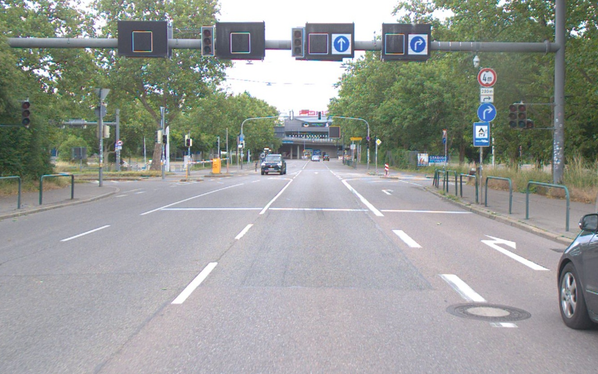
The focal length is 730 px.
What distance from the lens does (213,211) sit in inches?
816

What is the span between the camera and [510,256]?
37.7 feet

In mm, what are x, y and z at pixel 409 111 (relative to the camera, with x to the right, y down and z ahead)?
(11318, -7349, 73839)

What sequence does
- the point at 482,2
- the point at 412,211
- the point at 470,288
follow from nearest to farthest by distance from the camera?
the point at 470,288
the point at 412,211
the point at 482,2

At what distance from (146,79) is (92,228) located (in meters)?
44.6

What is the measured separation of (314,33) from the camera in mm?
26462

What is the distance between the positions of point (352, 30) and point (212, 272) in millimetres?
18231

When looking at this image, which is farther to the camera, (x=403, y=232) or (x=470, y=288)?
(x=403, y=232)

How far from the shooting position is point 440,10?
38.1 m

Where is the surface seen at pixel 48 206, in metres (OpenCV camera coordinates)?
(-7.51, 0.56, 22.22)

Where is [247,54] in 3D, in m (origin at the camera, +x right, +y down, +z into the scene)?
(-1.90, -4.65, 26.65)

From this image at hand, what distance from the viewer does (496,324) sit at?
6.79 m

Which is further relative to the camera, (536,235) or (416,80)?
(416,80)

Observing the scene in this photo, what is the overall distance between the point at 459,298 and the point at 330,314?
1.66 metres

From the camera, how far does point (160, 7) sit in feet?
184

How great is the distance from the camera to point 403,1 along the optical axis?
125 feet

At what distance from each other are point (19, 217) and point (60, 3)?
1670 centimetres

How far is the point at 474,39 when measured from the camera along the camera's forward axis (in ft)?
102

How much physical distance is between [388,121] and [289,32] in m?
50.2

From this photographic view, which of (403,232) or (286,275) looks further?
(403,232)

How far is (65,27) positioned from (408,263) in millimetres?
26697

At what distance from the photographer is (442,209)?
2220cm

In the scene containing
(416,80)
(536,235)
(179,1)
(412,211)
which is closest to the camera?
(536,235)
